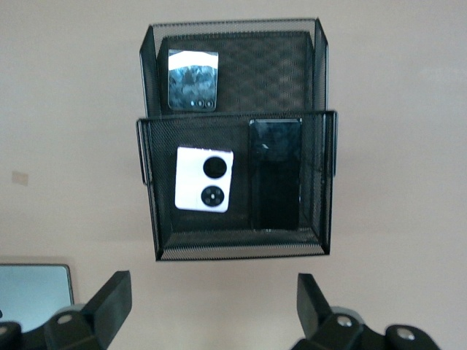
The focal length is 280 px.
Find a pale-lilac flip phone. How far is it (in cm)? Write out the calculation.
Pixel: (203, 180)
Edge pixels: (200, 211), (205, 149)
Apparent size = √((205 − 200)² + (211 − 149)²) = 62 px
True size ≈ 8.6 cm
Depth = focal length × true size / apparent size = 280 × 8.6 / 62 = 38.8 cm
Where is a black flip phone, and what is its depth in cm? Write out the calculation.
Pixel: (193, 79)
Edge pixels: (168, 80), (217, 80)
Apparent size = 217 − 168 = 49 px
True size ≈ 7.2 cm
Depth = focal length × true size / apparent size = 280 × 7.2 / 49 = 41.1 cm
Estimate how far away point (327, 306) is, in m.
0.12
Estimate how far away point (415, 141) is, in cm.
51.4
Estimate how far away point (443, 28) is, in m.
0.47
